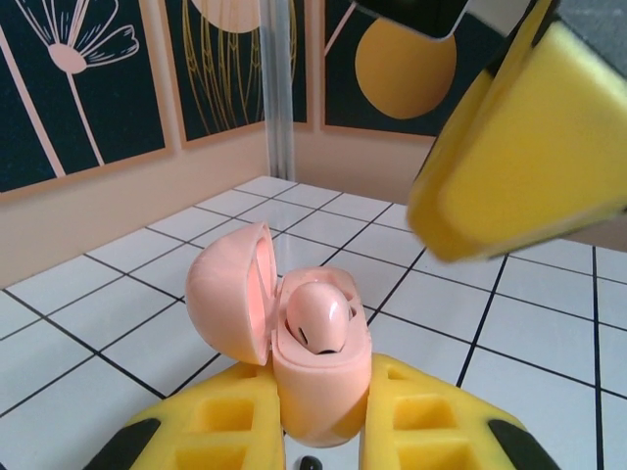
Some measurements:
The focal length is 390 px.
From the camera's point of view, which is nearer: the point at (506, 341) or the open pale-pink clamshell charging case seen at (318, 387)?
The open pale-pink clamshell charging case seen at (318, 387)
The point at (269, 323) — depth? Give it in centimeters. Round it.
About 8 centimeters
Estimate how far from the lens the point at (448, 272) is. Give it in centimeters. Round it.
About 48 centimeters
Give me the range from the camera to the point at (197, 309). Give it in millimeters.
About 79 millimeters
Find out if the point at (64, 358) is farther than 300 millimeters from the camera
Yes
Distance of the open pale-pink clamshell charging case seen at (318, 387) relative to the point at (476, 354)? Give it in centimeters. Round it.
About 33 centimeters
